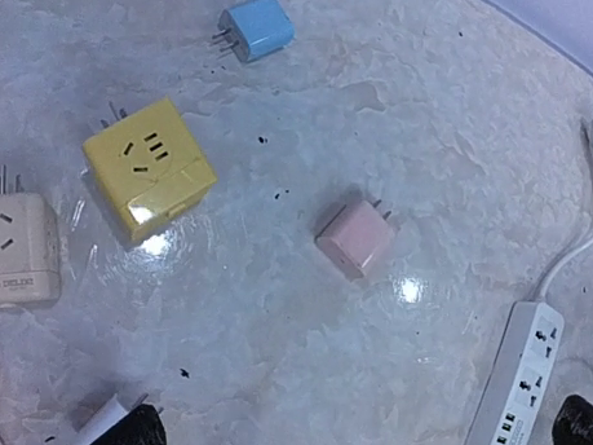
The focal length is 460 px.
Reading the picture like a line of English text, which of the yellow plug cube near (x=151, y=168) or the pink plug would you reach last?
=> The pink plug.
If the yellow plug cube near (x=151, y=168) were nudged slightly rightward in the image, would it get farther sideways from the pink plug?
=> No.
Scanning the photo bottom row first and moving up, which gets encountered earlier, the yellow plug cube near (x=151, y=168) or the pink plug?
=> The pink plug.
